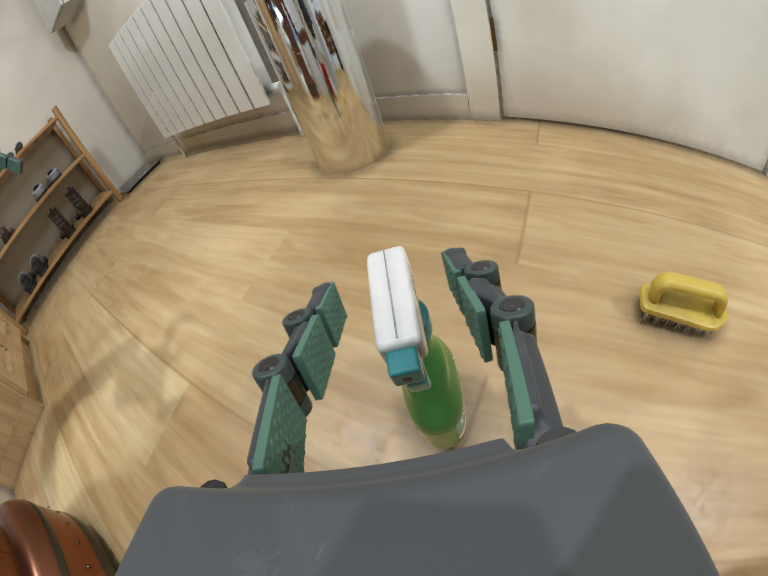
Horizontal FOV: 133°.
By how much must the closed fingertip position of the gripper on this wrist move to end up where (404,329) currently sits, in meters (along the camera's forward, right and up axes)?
(-0.009, 0.006, -0.014)

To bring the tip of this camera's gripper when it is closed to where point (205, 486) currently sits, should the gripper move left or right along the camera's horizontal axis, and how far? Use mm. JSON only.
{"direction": "left", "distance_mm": 44}

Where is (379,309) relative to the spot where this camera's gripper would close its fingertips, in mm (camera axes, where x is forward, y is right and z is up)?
(3, -7, -5)

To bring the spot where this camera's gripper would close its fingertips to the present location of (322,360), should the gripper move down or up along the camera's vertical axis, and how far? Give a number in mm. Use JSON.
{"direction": "down", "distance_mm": 25}

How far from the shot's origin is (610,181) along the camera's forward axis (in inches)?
21.32

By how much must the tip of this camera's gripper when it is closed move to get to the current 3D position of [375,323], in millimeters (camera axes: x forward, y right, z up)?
(-1, -9, -12)

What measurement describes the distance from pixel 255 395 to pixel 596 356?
49.8 cm

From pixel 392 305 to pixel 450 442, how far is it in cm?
23.3

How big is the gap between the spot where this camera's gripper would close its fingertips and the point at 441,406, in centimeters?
14.1

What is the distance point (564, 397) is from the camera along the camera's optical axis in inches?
13.83

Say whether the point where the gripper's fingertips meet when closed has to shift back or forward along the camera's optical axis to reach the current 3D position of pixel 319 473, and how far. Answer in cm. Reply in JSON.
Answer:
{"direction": "back", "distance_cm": 11.7}

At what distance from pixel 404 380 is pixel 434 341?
4.05 inches

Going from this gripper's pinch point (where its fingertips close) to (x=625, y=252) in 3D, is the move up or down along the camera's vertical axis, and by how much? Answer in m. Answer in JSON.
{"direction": "up", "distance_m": 0.065}

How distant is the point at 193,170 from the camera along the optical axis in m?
1.199

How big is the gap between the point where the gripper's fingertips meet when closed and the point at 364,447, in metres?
0.291

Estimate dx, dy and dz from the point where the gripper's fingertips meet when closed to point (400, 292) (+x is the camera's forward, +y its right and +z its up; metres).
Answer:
(0.007, 0.004, 0.004)

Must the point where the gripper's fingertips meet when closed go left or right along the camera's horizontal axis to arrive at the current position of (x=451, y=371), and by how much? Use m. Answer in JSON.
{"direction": "right", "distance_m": 0.057}

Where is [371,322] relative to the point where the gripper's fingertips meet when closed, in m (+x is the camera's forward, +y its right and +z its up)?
(0.327, -0.023, -0.046)

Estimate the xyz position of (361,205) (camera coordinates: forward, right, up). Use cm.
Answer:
(68.1, -4.8, 17.4)

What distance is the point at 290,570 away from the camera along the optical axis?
1.22 inches
